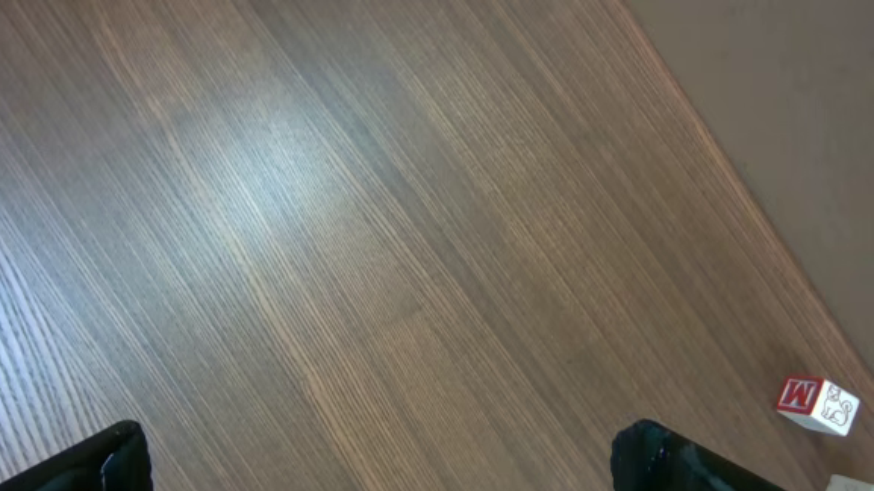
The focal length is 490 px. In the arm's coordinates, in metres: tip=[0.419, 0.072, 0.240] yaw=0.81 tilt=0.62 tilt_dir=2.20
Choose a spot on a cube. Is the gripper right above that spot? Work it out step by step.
Cube: at (815, 402)
Spot straight below the gripper: (341, 376)
Gap right in the image: about 0.337 m
Gap up in the image: about -0.016 m
Image right, in the arm's axes = (cos(yaw), sin(yaw)) = (cos(0.81), sin(0.81)) = (0.689, 0.724)
Image up, in the arm's axes = (-sin(yaw), cos(yaw)) = (-0.724, 0.689)
Move = gap right * image right + gap up * image up = 0.337 * (0.689, 0.724) + (-0.016) * (-0.724, 0.689) = (0.244, 0.233) m
Target = tip + move = (0.419, 0.072) + (0.244, 0.233) = (0.663, 0.305) m
Distance to move = sqrt(0.244^2 + 0.233^2) = 0.337 m
Lined up (within 0.02 m)? 0.337 >= 0.02, so no
